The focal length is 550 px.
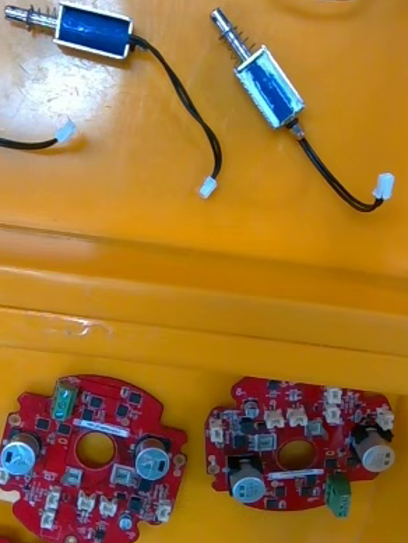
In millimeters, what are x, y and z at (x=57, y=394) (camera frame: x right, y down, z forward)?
(-69, 58, 250)

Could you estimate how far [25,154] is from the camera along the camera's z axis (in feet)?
0.794

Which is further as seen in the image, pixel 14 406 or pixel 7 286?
pixel 14 406

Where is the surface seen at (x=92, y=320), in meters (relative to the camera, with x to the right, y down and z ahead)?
(-0.040, 0.017, 0.193)

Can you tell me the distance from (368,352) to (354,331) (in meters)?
0.010

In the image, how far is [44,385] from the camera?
0.854 feet

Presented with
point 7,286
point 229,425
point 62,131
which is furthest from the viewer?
point 229,425

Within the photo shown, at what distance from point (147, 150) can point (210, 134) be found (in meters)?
0.028

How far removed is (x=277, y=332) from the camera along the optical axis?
0.200 m

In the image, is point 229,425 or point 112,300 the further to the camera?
point 229,425

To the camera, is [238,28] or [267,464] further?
[267,464]

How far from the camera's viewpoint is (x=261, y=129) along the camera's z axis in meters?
0.251

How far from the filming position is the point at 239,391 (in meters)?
0.258

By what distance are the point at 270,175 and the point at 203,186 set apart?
0.032 meters

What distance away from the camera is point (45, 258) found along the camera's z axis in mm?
205

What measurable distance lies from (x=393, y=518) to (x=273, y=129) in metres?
0.194

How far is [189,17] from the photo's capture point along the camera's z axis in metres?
0.239

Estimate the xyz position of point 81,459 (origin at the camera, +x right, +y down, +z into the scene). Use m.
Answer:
(-0.061, 0.095, 0.264)

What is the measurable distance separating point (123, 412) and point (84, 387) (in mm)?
23

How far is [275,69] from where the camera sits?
23.3cm

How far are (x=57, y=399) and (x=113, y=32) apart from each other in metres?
0.160

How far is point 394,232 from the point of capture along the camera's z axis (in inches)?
10.44

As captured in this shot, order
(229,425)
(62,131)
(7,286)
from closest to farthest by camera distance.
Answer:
(7,286) → (62,131) → (229,425)
